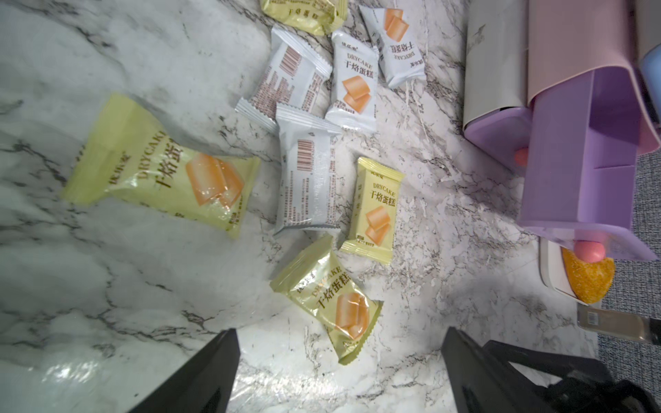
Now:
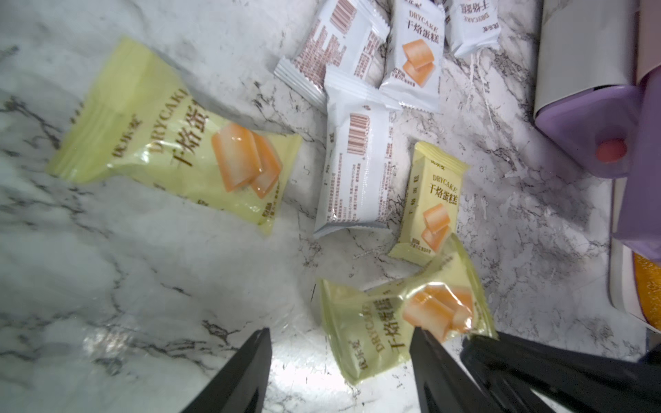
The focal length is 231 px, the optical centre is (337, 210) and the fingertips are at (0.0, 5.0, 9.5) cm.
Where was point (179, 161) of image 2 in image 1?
[160, 184]
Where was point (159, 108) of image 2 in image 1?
[144, 146]
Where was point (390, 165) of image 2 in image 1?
[335, 178]
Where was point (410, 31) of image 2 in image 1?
[349, 69]
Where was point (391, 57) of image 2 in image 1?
[334, 91]
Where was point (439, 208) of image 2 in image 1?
[380, 210]
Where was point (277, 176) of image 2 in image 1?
[240, 191]
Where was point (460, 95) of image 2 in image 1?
[397, 116]
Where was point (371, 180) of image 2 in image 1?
[319, 190]
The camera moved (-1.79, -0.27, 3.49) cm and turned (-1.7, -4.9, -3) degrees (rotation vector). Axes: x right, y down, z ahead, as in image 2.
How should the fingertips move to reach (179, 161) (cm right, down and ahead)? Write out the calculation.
Match in image 1: (160, 184)
Lens distortion: small
Corrected for the turn = (160, 184) rotated by (1.7, 4.9, 3) degrees = (190, 171)
Parallax in x = 190 - 179 = 11 px
Pixels from centre = 190 - 337 = -147 px
Depth = (focal length * move right - pixels from centre * move ahead) / parallax = (231 * (-1.79) - (-147) * 3.49) / 11 = (-413.49 - (-513.03)) / 11 = 99.54 / 11 = 9.0 cm
Right of the camera: about -6.2 cm
Down from the camera: about -1.8 cm
Offset = (right, down, depth) - fingertips = (-6.2, -1.8, 9.0) - (0.0, 5.0, 9.5) = (-6.2, -6.8, -0.5) cm
Would closing now pinch that exact spot? no
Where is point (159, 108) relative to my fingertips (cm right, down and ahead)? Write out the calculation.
Match in image 1: (144, 146)
Lens distortion: small
Corrected for the turn = (144, 146) rotated by (1.7, 4.9, 3) degrees = (177, 134)
Parallax in y = 134 - 108 = 26 px
Pixels from centre = 134 - 210 = -76 px
Depth = (focal length * move down - pixels from centre * move ahead) / parallax = (231 * (-0.27) - (-76) * 3.49) / 26 = (-62.37 - (-265.24)) / 26 = 202.87 / 26 = 7.8 cm
Right of the camera: about -6.0 cm
Down from the camera: about -3.2 cm
Offset = (right, down, depth) - fingertips = (-6.0, -3.2, 7.8) - (0.0, 5.0, 9.5) = (-6.0, -8.2, -1.7) cm
Would closing now pinch that exact spot? no
